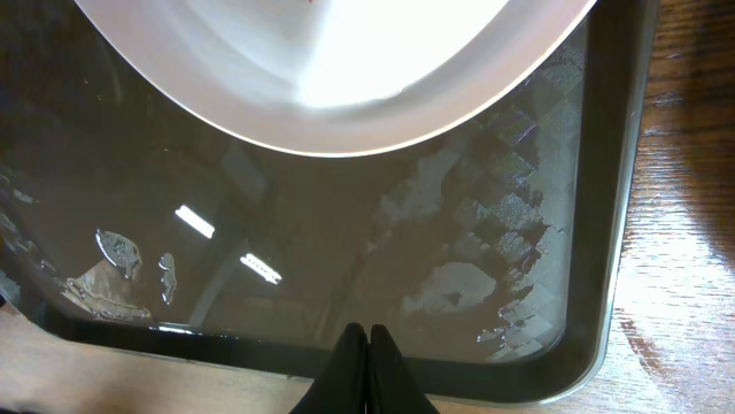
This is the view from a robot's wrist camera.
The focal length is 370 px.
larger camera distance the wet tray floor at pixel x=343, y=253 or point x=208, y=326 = point x=208, y=326
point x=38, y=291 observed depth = 31 cm
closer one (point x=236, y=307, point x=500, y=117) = point x=500, y=117
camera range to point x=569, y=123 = 13 cm
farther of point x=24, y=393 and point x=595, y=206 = point x=24, y=393
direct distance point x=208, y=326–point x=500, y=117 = 23 cm
